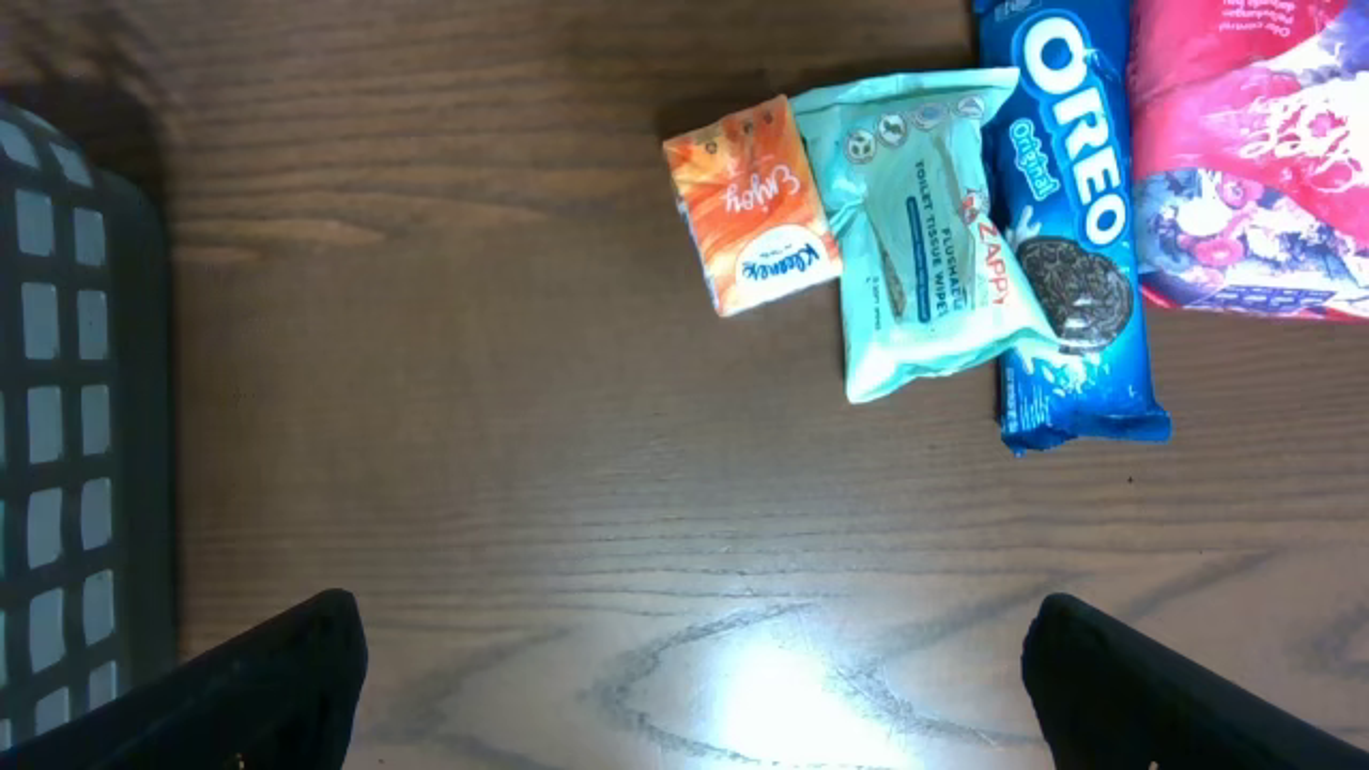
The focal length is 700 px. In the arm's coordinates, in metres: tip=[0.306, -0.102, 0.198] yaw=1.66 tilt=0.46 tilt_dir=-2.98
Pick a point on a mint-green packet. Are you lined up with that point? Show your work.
Mint-green packet: at (937, 300)
Where the gripper would land: (705, 466)
Offset right in the picture ≈ 0.086 m
Offset up in the picture ≈ 0.067 m
Picture right, in the arm's axes = (cos(yaw), sin(yaw)) = (cos(1.66), sin(1.66)) = (-0.089, 0.996)
Picture up, in the arm's axes = (-sin(yaw), cos(yaw)) = (-0.996, -0.089)
Move = offset right × picture right + offset up × picture up = 0.086 × (-0.089, 0.996) + 0.067 × (-0.996, -0.089) = (-0.074, 0.080) m
New position = tip + move = (0.306, -0.102) + (-0.074, 0.080) = (0.232, -0.022) m
Length of the move = √((-0.074)² + 0.080²) = 0.109 m
Lined up (within 0.02 m)? 0.109 ≥ 0.02, so no
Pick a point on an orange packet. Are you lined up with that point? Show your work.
Orange packet: at (739, 161)
Where the gripper would land: (705, 466)
Offset right in the picture ≈ 0.013 m
Offset up in the picture ≈ 0.122 m
Picture right, in the arm's axes = (cos(yaw), sin(yaw)) = (cos(1.66), sin(1.66)) = (-0.089, 0.996)
Picture up, in the arm's axes = (-sin(yaw), cos(yaw)) = (-0.996, -0.089)
Move = offset right × picture right + offset up × picture up = 0.013 × (-0.089, 0.996) + 0.122 × (-0.996, -0.089) = (-0.123, 0.002) m
New position = tip + move = (0.306, -0.102) + (-0.123, 0.002) = (0.183, -0.100) m
Length of the move = √((-0.123)² + 0.002²) = 0.123 m
Lined up (within 0.02 m)? 0.123 ≥ 0.02, so no
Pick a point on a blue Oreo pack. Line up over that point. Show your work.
Blue Oreo pack: at (1057, 137)
Where the gripper would land: (705, 466)
Offset right in the picture ≈ 0.130 m
Offset up in the picture ≈ 0.127 m
Picture right, in the arm's axes = (cos(yaw), sin(yaw)) = (cos(1.66), sin(1.66)) = (-0.089, 0.996)
Picture up, in the arm's axes = (-sin(yaw), cos(yaw)) = (-0.996, -0.089)
Move = offset right × picture right + offset up × picture up = 0.130 × (-0.089, 0.996) + 0.127 × (-0.996, -0.089) = (-0.138, 0.118) m
New position = tip + move = (0.306, -0.102) + (-0.138, 0.118) = (0.168, 0.016) m
Length of the move = √((-0.138)² + 0.118²) = 0.182 m
Lined up before moving (within 0.02 m)? 0.182 ≥ 0.02, so no
